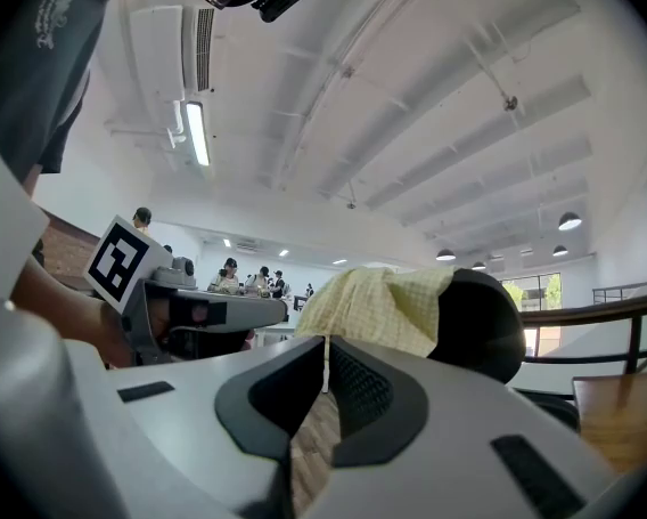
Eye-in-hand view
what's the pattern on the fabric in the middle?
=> It has a light yellow and white checked pattern.
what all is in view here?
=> A gripper with dark fingers, a yellow cloth over something black, a second device with a square marker, several people, ceiling lights, a railing and a window.
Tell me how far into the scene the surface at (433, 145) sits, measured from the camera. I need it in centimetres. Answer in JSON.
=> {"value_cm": 249}
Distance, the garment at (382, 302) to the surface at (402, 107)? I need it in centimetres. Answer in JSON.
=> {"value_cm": 305}
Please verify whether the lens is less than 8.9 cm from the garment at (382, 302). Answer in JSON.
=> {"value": false}
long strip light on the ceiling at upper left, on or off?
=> on
